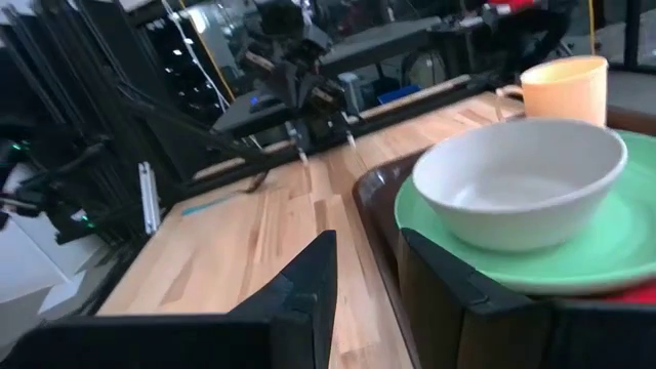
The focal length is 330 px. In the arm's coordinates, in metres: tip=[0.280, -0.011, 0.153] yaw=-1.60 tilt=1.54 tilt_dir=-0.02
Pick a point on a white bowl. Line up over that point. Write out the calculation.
White bowl: pixel (523, 185)
Where the gripper would land: below the image
Error right in the image ≈ 0.157 m
Error up in the image ≈ 0.234 m
Image right, in the arm's axes = (cos(yaw), sin(yaw)) = (cos(-1.60), sin(-1.60)) = (-0.029, -1.000)
Image up, in the arm's axes = (-sin(yaw), cos(yaw)) = (1.000, -0.029)
Move = error right * image right + error up * image up = 0.157 * (-0.029, -1.000) + 0.234 * (1.000, -0.029) = (0.229, -0.164) m
Goal = tip + move = (0.280, -0.011) + (0.229, -0.164) = (0.509, -0.175) m
Distance to move = sqrt(0.229^2 + (-0.164)^2) = 0.282 m
Lined up before moving (within 0.02 m)? 0.282 >= 0.02, so no
